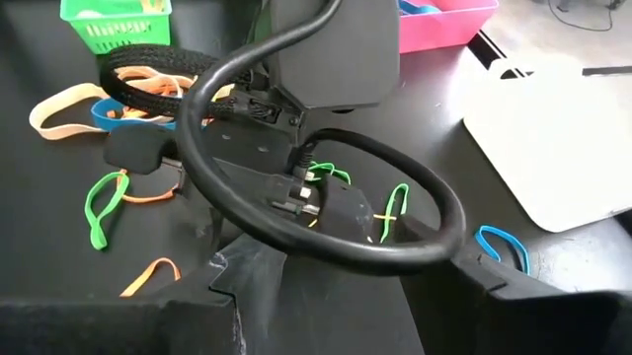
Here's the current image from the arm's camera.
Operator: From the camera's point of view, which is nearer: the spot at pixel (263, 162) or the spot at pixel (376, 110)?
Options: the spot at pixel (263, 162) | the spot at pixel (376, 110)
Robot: the spot at pixel (263, 162)
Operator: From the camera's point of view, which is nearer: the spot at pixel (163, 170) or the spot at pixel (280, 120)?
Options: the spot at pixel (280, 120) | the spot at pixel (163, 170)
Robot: the spot at pixel (280, 120)
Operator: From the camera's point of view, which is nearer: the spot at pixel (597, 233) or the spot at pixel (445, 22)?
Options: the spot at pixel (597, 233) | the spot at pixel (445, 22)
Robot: the spot at pixel (597, 233)
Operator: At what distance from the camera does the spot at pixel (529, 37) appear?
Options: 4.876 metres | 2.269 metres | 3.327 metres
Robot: 2.269 metres
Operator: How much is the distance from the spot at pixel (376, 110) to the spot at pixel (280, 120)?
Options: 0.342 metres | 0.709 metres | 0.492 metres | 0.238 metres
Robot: 0.238 metres
